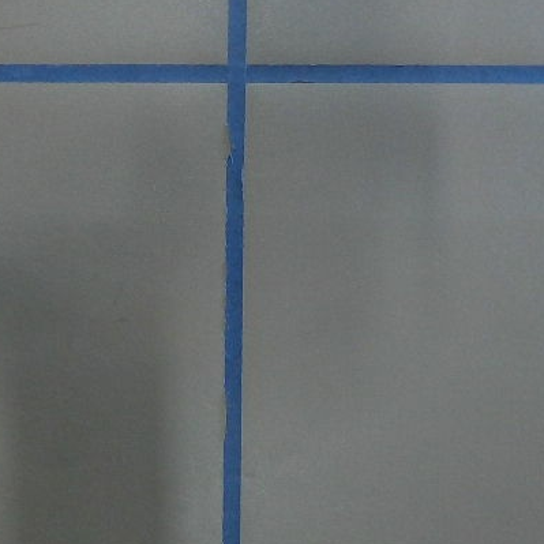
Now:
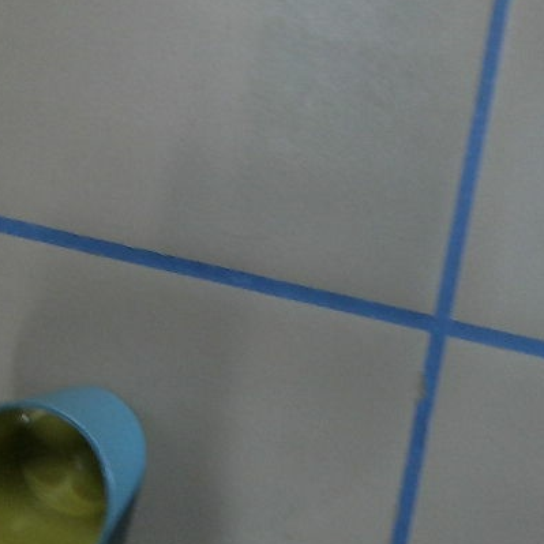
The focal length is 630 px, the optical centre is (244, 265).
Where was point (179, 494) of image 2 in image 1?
[6, 303]
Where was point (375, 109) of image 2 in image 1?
out of view
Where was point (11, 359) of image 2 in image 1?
out of view
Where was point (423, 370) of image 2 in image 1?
[226, 123]
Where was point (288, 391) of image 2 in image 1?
[93, 177]
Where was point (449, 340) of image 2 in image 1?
[246, 86]
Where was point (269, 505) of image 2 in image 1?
[99, 293]
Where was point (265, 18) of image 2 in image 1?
out of view
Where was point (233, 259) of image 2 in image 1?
[8, 53]
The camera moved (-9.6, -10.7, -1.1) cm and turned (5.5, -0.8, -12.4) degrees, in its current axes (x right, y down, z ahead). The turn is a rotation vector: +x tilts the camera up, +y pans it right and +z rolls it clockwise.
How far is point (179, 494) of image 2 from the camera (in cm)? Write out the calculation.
In image 1: (6, 303)
Lens distortion: small
Corrected for the turn = (6, 303) rotated by (-5.5, 0.8, 12.4) degrees = (5, 312)
Parallax in y = 312 - 494 = -182 px
Pixels from centre = 312 - 265 = 47 px
Depth = (focal length * move down - pixels from centre * move ahead) / parallax = (630 * (-10.7) - 47 * (-1.1)) / (-182) = (-6741 - (-51.7)) / (-182) = -6689.3 / (-182) = 36.8 cm
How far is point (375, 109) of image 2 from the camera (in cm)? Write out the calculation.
In image 1: out of view, so can't triangulate
Depth by eye ~ 38.4 cm
